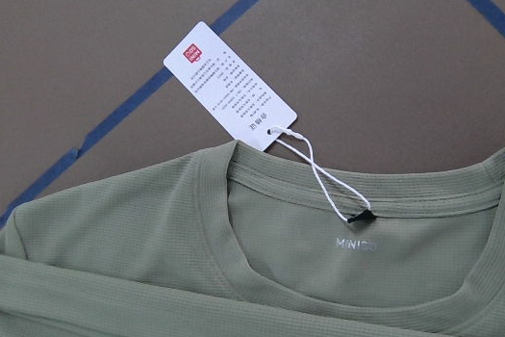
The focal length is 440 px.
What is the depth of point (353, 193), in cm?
27.1
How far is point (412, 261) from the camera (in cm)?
25.9
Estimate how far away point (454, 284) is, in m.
0.252
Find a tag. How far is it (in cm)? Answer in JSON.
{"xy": [215, 76], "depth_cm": 29.7}
